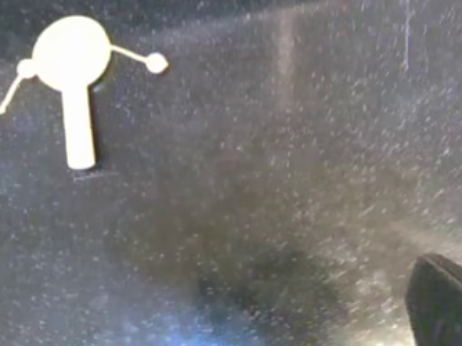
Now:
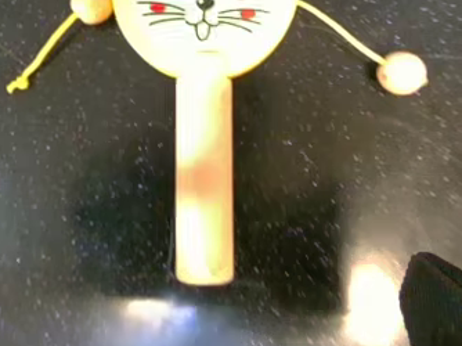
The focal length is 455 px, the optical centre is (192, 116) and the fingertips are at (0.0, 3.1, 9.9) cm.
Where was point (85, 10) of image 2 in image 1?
[24, 72]
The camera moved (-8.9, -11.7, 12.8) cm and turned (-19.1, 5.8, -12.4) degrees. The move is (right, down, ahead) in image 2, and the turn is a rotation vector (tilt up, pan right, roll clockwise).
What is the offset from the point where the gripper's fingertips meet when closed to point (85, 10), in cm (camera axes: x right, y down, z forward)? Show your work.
Match in image 1: (24, 72)
Lens distortion: small
Without the rotation = (24, 72) rotated by (19.1, -5.8, 12.4) degrees = (-19, -146)
Parallax in y = -146 − 10 = -156 px
Pixels from centre = -146 − 116 = -262 px
Depth = (focal length × move down − pixels from centre × move ahead) ÷ parallax = (455 × (-11.7) − (-262) × 12.8) ÷ (-156) = (-5323.5 − (-3353.6)) ÷ (-156) = -1969.9 ÷ (-156) = 12.6 cm
Right of the camera = (x − centre x) × depth ÷ focal length = (85 − 192) × 12.6 ÷ 455 = -3.0 cm
Down from the camera = (y − centre y) × depth ÷ focal length = (10 − 116) × 12.6 ÷ 455 = -2.9 cm
From the fingertips = (right, down, depth) − fingertips = (-3.0, -2.9, 12.6) − (0.0, 3.1, 9.9) = (-3.0, -6.0, 2.7) cm
Between the fingers? no
